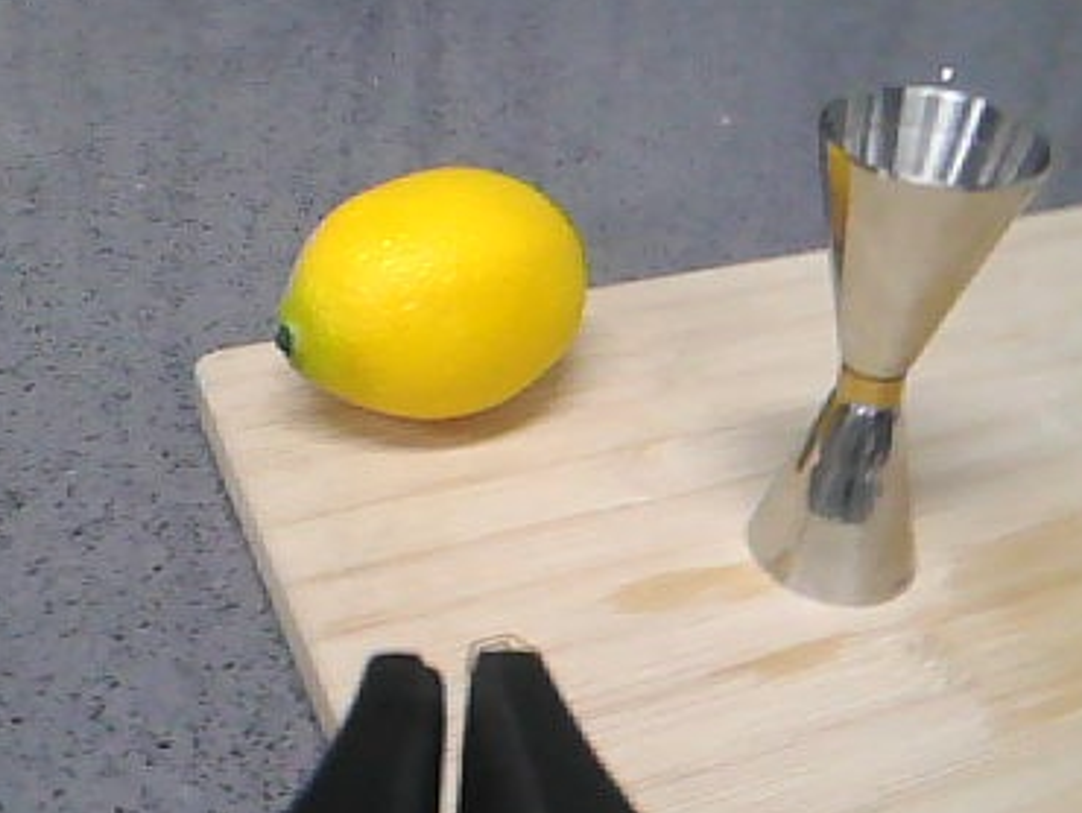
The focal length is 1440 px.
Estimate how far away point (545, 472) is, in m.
0.379
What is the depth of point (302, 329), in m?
0.363
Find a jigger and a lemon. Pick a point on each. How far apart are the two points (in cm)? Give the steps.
Jigger: at (843, 489), depth: about 33.7 cm
Lemon: at (434, 299), depth: about 35.5 cm
Difference across the image: about 10.6 cm
Depth difference = 35.5 - 33.7 = 1.8 cm
Distance = sqrt(difference across the image^2 + depth difference^2) = sqrt(10.6^2 + 1.8^2) = 10.8 cm
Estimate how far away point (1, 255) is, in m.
0.488
